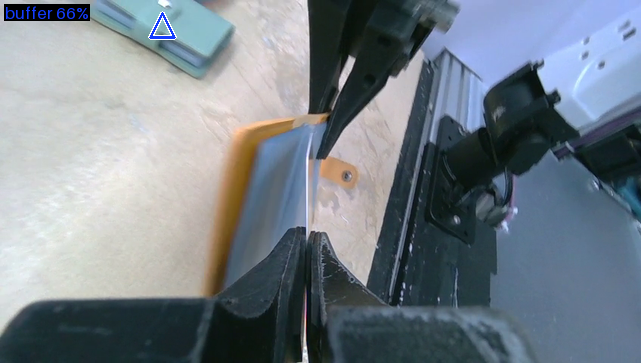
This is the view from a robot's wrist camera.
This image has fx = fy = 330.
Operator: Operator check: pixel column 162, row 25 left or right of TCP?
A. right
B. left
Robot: B
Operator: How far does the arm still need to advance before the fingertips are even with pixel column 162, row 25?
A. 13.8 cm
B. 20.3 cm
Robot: B
